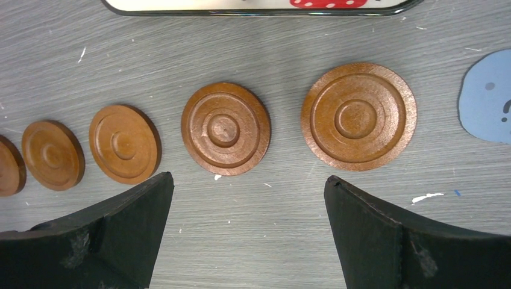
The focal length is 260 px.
[request] how far left-right is the light-blue coaster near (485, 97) relative to the hand
(in cm) Format: JSON Use signs: + is right.
[reply] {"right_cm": 21.5}
[request] In gripper-forward terms, how far away is the light-blue coaster from the tips in cm? Format: JSON
[reply] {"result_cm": 10.2}
